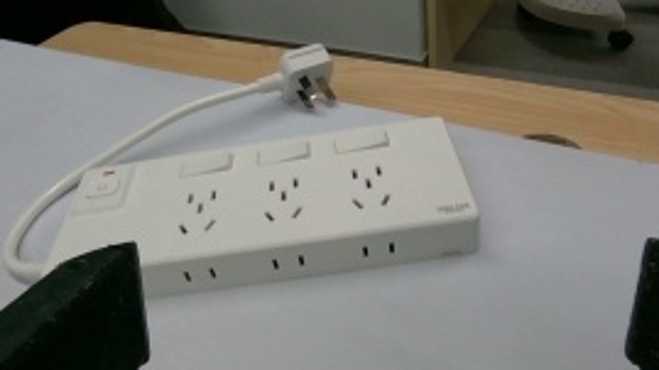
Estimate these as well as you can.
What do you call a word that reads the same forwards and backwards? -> A palindrome
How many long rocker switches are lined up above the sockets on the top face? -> Three
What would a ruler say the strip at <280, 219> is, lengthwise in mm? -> 209 millimetres
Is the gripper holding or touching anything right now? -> No, it looks empty
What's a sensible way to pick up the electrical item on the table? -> Grip it by its solid plastic body rather than pulling on the cord.
